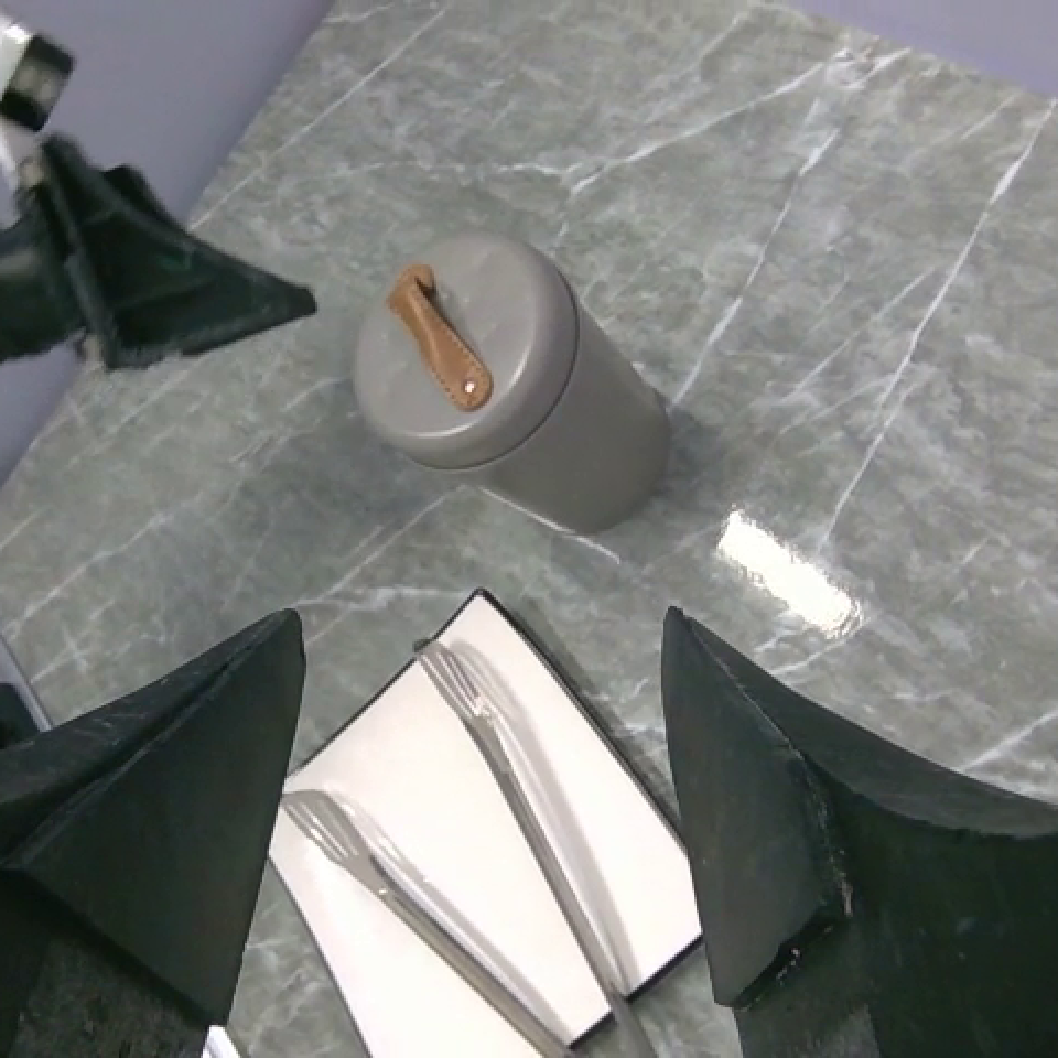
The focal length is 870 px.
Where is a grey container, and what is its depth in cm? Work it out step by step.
Pixel: (567, 435)
Edges: (439, 471), (592, 319)
Span in the image = sqrt((592 - 439)**2 + (471 - 319)**2) = 216 px
Actual span ~ 9.3 cm
Distance from the camera = focal length * actual span / span in the image = 870 * 9.3 / 216 = 37.5 cm
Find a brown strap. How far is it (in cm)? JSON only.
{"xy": [450, 358], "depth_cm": 35.9}
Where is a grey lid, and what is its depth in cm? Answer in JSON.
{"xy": [503, 296], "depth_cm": 36.0}
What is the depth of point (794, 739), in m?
0.090
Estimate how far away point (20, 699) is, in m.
0.686
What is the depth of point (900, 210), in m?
0.463
